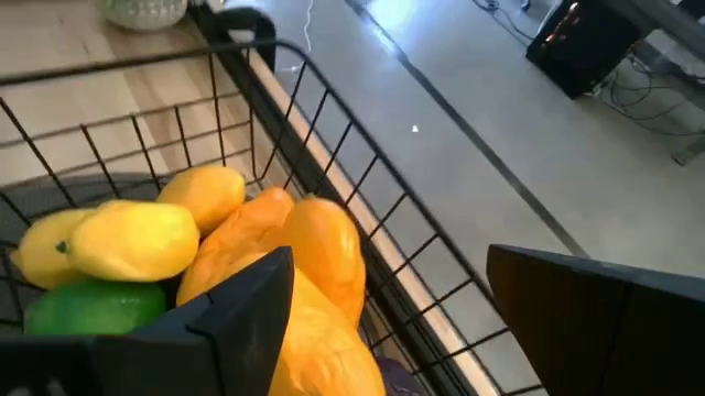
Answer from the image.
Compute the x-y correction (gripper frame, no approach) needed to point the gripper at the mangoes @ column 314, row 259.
38 mm to the left, then 53 mm down
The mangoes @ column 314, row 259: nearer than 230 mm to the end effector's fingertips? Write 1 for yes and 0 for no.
1
